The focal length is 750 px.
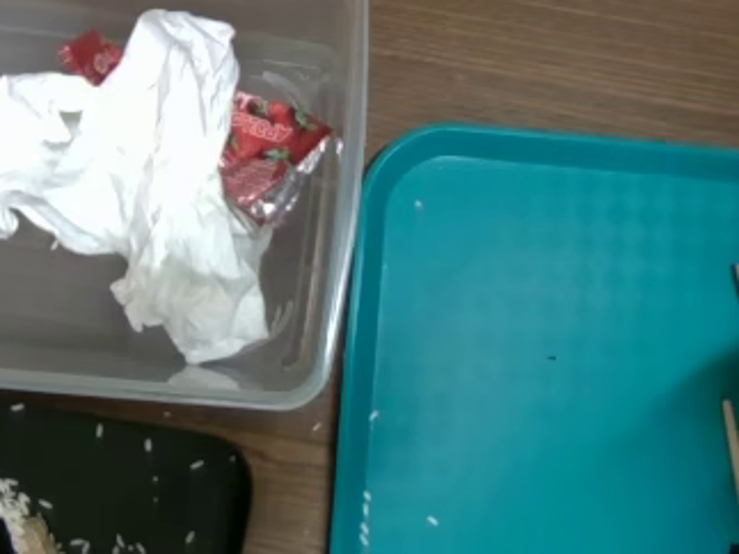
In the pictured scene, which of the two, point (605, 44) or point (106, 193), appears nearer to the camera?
point (106, 193)

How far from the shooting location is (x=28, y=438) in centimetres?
37.3

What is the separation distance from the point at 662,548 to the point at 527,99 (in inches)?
9.94

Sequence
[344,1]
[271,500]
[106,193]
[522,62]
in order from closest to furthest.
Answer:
[344,1] < [106,193] < [271,500] < [522,62]

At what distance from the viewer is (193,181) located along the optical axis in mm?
343

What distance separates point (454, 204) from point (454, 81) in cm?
6.9

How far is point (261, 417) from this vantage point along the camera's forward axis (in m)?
0.386

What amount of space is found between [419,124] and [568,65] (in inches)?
3.58

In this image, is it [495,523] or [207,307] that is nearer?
[207,307]

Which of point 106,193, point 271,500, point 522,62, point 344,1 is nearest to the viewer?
point 344,1

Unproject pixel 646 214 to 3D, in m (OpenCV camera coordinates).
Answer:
(0.152, -0.034, 0.407)

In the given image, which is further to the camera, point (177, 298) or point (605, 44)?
point (605, 44)

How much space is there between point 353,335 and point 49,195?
16.3 cm

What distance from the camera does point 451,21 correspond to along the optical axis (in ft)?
1.350

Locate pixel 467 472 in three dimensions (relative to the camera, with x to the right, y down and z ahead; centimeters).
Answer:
(5.2, 10.3, 38.7)

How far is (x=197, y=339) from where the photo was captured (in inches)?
14.20

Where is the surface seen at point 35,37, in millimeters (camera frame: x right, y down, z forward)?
(-176, -126, 394)

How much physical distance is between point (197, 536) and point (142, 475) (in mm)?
42

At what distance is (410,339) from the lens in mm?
392

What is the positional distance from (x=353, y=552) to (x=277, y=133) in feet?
0.705

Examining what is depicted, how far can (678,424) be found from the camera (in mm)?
397

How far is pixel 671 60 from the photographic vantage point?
41.9cm

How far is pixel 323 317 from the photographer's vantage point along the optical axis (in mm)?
366
